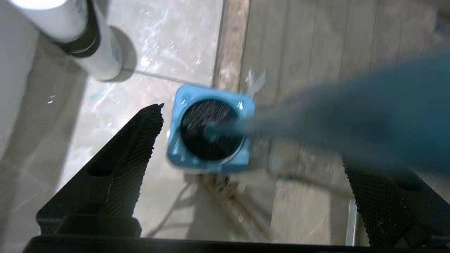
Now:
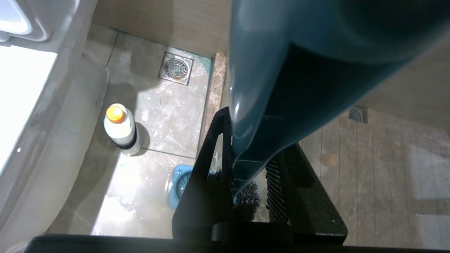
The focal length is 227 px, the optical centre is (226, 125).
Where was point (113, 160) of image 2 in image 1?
[78, 89]
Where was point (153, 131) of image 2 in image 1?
[141, 42]
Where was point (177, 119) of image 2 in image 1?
[180, 23]
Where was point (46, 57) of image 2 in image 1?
out of view
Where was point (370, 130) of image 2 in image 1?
out of view
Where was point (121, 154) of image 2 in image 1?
[91, 78]
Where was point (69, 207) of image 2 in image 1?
[11, 163]
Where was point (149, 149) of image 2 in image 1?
[136, 71]
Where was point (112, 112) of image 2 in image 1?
out of view
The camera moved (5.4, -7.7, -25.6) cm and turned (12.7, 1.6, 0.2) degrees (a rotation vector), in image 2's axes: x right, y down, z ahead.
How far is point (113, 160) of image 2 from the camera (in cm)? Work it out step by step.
Same point in image 1: (78, 89)
Lens distortion: small
With the camera's turn undone = (78, 89) rotated by (-12.7, -1.6, -0.2) degrees = (70, 140)
Parallax in x = 70 - 113 = -43 px
Pixels from centre = 70 - 226 = -156 px
Depth = (focal length * move right - pixels from centre * move ahead) / parallax = (227 * 5.4 - (-156) * (-25.6)) / (-43) = (1225.8 - 3993.6) / (-43) = -2767.8 / (-43) = 64.4 cm
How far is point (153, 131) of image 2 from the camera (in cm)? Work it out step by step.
Same point in image 1: (141, 42)
Lens distortion: small
With the camera's turn undone = (141, 42) rotated by (-12.7, -1.6, -0.2) degrees = (138, 95)
Parallax in y = 95 - 131 = -36 px
Pixels from centre = 95 - 125 = -30 px
Depth = (focal length * move down - pixels from centre * move ahead) / parallax = (227 * (-7.7) - (-30) * (-25.6)) / (-36) = (-1747.9 - 768) / (-36) = -2515.9 / (-36) = 69.9 cm
